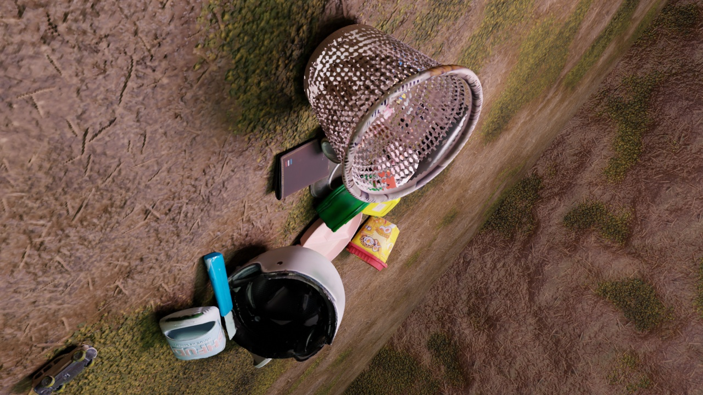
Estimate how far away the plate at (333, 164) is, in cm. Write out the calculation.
Edges: (327, 139), (313, 197)
Physical span parallel to the image plane ≈ 12.0 cm
Apparent span = √((327 − 313)² + (197 − 139)²) = 60 px
Focal length ≈ 500 px
Depth = focal length × physical span / apparent span = 500 × 12.0 / 60 = 100.0 cm
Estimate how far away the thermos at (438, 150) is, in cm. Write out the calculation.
Edges: (469, 111), (410, 180)
Physical span parallel to the image plane ≈ 23.0 cm
Apparent span = √((469 − 410)² + (180 − 111)²) = 91 px
Depth = focal length × physical span / apparent span = 500 × 23.0 / 91 = 126.4 cm
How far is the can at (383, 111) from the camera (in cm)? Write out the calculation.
Edges: (328, 158), (385, 104)
Physical span parallel to the image plane ≈ 14.1 cm
Apparent span = √((385 − 328)² + (158 − 104)²) = 79 px
Depth = focal length × physical span / apparent span = 500 × 14.1 / 79 = 89.2 cm
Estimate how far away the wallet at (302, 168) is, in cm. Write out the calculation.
Edges: (275, 189), (330, 162)
Physical span parallel to the image plane ≈ 10.7 cm
Apparent span = √((330 − 275)² + (189 − 162)²) = 61 px
Depth = focal length × physical span / apparent span = 500 × 10.7 / 61 = 87.7 cm
